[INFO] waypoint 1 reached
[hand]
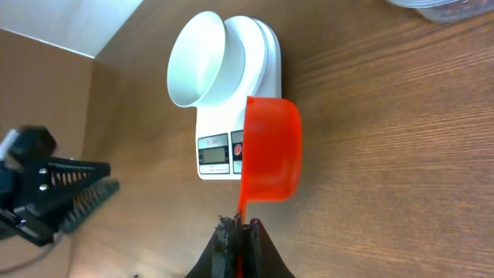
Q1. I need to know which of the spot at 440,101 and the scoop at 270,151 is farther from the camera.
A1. spot at 440,101

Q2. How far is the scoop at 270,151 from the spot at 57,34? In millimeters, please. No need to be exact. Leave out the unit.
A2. 1051

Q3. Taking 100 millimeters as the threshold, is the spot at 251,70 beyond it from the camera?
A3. Yes.

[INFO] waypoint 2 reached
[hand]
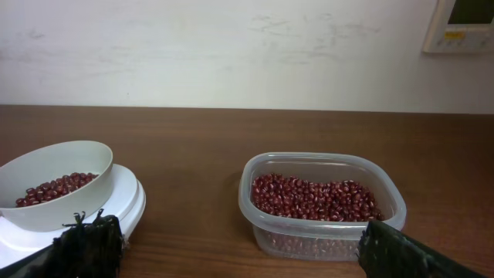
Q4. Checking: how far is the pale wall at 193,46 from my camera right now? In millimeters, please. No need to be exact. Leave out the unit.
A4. 570

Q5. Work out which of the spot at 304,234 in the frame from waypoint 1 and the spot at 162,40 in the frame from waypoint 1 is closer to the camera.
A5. spot at 304,234 in the frame from waypoint 1

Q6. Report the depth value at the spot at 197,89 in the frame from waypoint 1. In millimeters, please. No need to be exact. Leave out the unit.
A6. 360

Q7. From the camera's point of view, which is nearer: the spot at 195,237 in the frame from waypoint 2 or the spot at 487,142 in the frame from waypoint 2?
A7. spot at 195,237 in the frame from waypoint 2

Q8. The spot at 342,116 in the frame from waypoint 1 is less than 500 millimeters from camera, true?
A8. Yes.

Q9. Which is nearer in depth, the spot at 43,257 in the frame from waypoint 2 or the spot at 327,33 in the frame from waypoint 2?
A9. spot at 43,257 in the frame from waypoint 2

